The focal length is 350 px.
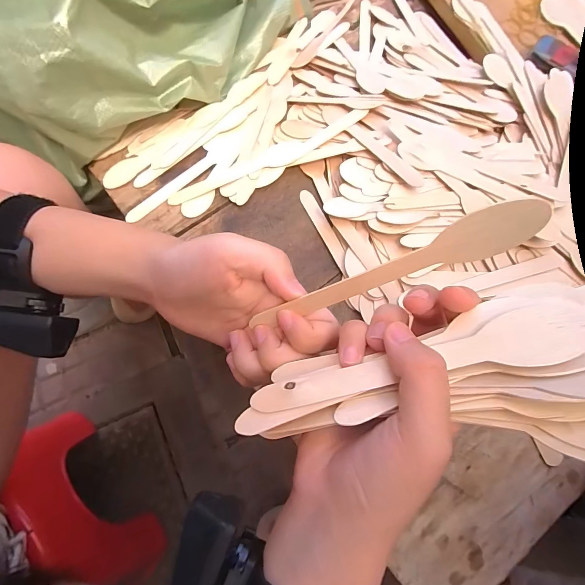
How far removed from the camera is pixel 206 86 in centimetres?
39.0

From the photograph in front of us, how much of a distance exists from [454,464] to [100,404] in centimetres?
63.7

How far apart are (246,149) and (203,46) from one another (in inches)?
4.39

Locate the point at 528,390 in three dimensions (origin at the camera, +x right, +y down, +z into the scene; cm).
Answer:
(9.8, 4.0, 14.6)

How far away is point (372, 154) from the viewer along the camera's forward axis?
1.231ft

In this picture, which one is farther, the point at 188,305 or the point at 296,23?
the point at 296,23

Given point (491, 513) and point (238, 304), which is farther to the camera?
point (491, 513)

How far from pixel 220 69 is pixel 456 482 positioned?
0.472m

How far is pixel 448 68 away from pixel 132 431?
2.542 ft

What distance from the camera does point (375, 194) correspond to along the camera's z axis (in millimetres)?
358

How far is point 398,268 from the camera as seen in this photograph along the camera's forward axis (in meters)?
0.171

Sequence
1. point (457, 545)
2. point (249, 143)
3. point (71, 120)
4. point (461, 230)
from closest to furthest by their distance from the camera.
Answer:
point (461, 230), point (457, 545), point (71, 120), point (249, 143)

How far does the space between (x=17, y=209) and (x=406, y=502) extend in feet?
0.892

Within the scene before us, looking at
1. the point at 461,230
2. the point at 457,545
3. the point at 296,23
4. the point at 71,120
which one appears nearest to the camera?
the point at 461,230

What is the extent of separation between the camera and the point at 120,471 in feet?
2.156

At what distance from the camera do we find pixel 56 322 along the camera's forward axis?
241mm

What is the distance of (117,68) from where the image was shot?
32.0cm

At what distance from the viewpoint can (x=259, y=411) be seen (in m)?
0.174

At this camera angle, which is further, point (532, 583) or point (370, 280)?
point (532, 583)

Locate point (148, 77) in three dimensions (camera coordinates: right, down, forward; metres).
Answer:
(-0.141, -0.211, 0.347)

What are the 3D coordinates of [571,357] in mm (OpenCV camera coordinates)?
(113, 27, 143)

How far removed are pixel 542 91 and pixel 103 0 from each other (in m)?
0.462

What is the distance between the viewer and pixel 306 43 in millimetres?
448
